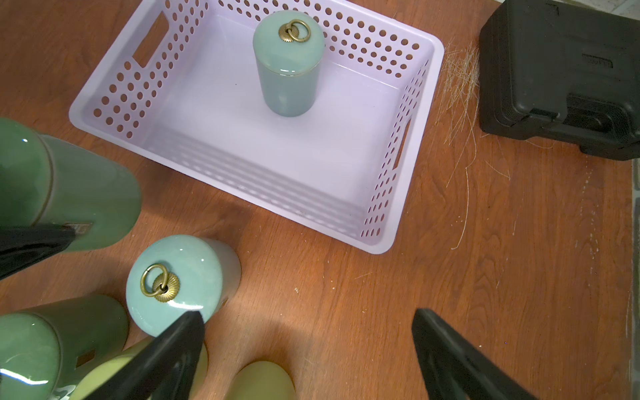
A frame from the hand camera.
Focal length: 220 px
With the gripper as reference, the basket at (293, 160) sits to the left.
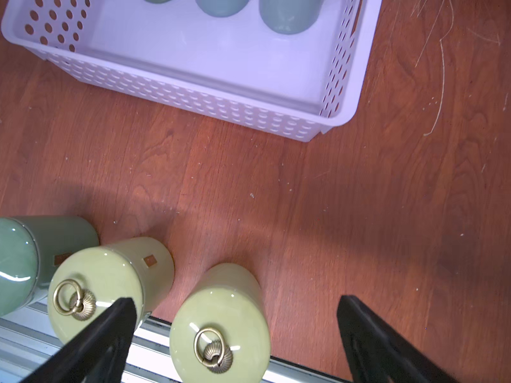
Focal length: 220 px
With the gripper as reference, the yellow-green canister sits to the left.
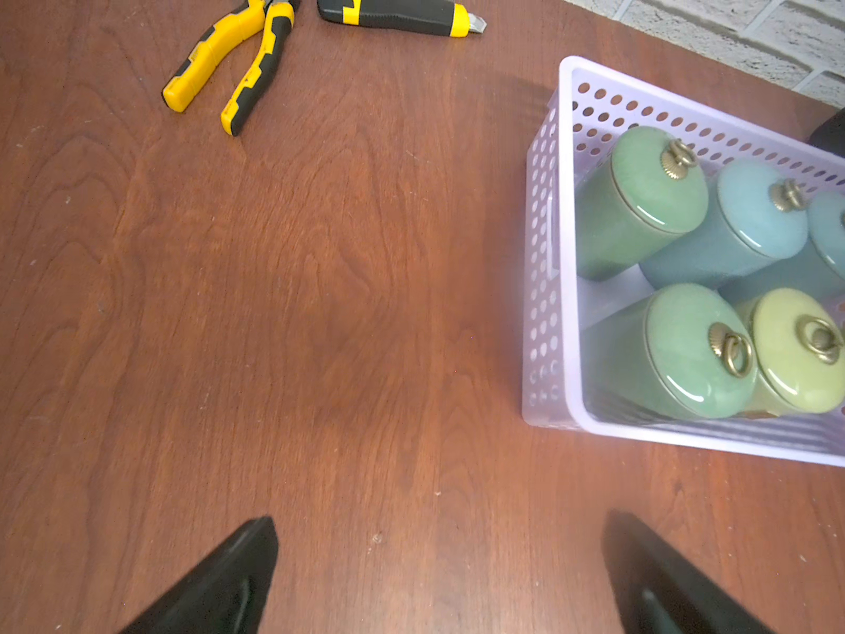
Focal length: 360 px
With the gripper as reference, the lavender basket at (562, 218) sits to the right.
